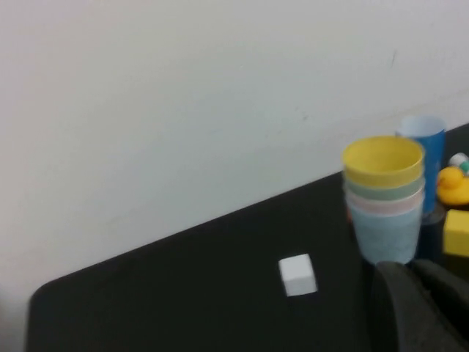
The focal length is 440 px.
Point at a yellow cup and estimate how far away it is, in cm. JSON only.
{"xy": [385, 160], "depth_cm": 48.6}
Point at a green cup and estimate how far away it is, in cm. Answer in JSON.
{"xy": [375, 193], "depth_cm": 45.7}
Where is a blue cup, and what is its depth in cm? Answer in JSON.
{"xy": [426, 130], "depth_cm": 52.9}
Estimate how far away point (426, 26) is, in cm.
64.1
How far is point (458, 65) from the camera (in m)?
0.693
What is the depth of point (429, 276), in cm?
10.4
